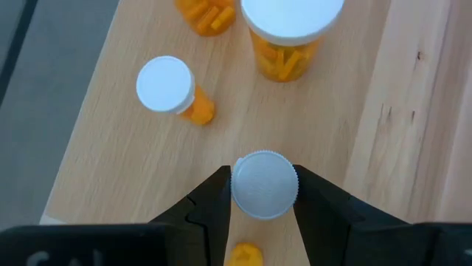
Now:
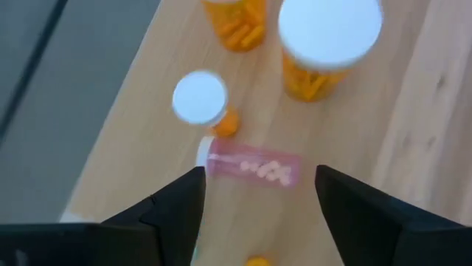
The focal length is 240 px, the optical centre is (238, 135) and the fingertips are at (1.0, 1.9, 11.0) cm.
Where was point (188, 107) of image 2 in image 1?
[153, 95]
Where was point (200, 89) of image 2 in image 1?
[165, 74]
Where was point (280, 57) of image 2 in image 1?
[249, 37]
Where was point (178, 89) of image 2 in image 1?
[141, 75]
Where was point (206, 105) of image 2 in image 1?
[172, 91]
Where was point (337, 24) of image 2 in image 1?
out of view
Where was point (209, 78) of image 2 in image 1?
[175, 62]
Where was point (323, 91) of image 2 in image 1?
[299, 68]
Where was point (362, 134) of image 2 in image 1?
[340, 110]
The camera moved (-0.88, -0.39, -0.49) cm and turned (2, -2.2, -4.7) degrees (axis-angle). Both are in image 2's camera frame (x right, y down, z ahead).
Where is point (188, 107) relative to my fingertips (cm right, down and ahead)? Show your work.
Match in image 1: (153, 95)
Lens distortion: small
Corrected for the turn = (153, 95) rotated by (-2, 2.2, 4.7) degrees = (167, 98)
Disparity in x = 167 - 188 = -21 px
Pixels from centre = 167 - 238 = -71 px
Depth = (focal length × move right - pixels from centre × move ahead) / disparity = (240 × (-0.88) - (-71) × (-0.49)) / (-21) = (-211.2 - 34.79) / (-21) = -245.99 / (-21) = 11.7 cm
Right of the camera = (x - centre x) × depth / focal length = (188 - 238) × 11.7 / 240 = -2.4 cm
Down from the camera = (y - centre y) × depth / focal length = (107 - 135) × 11.7 / 240 = -1.4 cm
From the fingertips = (right, down, depth) - fingertips = (-2.4, -1.4, 11.7) - (1.0, 1.9, 11.0) = (-3.4, -3.3, 0.7) cm
Between the fingers? no
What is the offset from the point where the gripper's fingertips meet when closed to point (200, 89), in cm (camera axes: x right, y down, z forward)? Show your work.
Match in image 1: (165, 74)
Lens distortion: small
Corrected for the turn = (165, 74) rotated by (-2, 2.2, 4.7) degrees = (180, 78)
Disparity in x = 180 - 200 = -20 px
Pixels from centre = 180 - 238 = -58 px
Depth = (focal length × move right - pixels from centre × move ahead) / disparity = (240 × (-0.88) - (-58) × (-0.49)) / (-20) = (-211.2 - 28.42) / (-20) = -239.62 / (-20) = 12.0 cm
Right of the camera = (x - centre x) × depth / focal length = (200 - 238) × 12.0 / 240 = -1.9 cm
Down from the camera = (y - centre y) × depth / focal length = (89 - 135) × 12.0 / 240 = -2.3 cm
From the fingertips = (right, down, depth) - fingertips = (-1.9, -2.3, 12.0) - (1.0, 1.9, 11.0) = (-2.9, -4.2, 1.0) cm
Between the fingers? no
